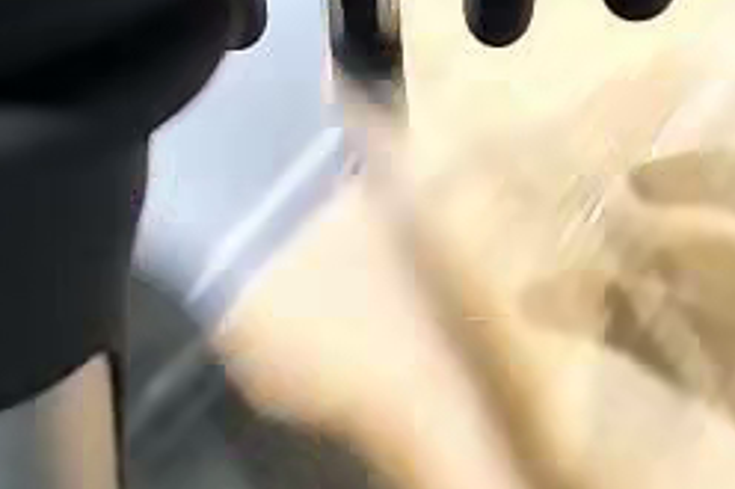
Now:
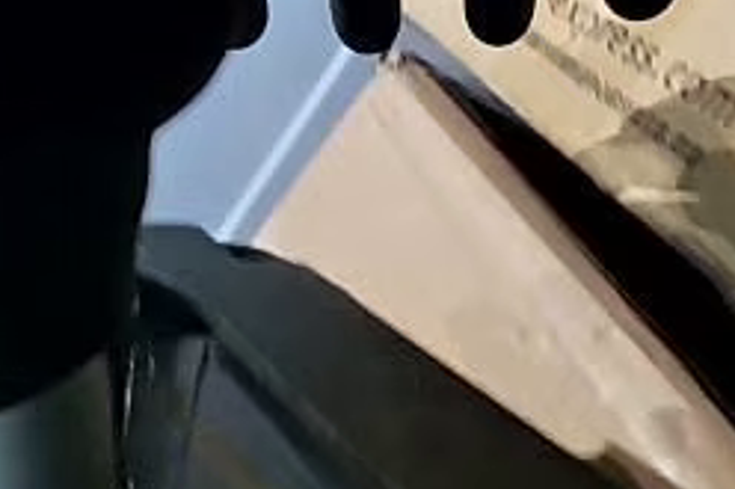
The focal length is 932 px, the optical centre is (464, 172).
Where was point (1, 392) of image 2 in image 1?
on the gripper
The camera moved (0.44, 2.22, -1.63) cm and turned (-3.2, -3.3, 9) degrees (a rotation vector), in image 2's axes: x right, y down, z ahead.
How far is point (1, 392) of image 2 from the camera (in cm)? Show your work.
Match in image 1: it moves with the camera, so can't triangulate
Estimated depth ≈ 6.8 cm
